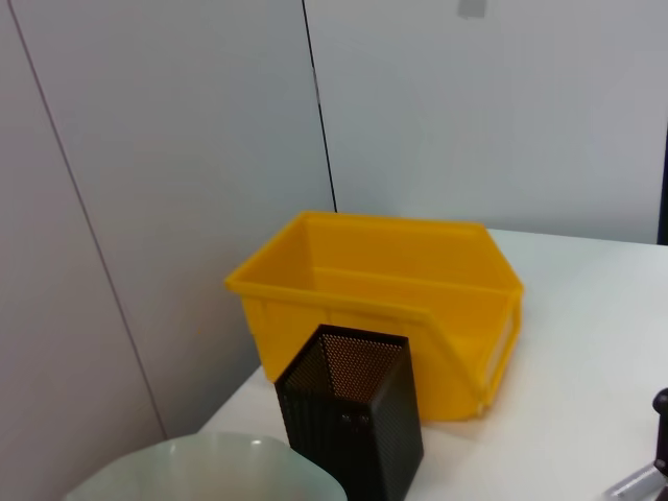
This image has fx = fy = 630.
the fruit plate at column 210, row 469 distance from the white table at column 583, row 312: 38 cm
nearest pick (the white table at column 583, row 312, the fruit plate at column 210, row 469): The fruit plate
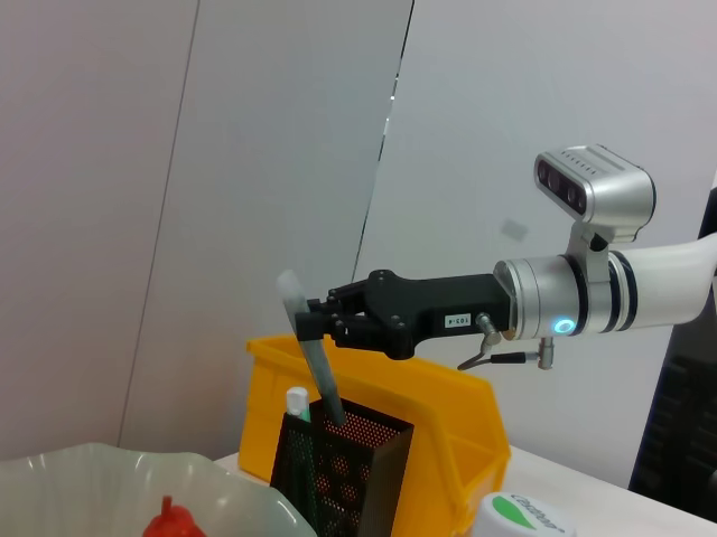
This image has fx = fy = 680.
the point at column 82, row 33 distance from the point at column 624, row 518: 65 cm
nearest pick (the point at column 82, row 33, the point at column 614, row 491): The point at column 82, row 33
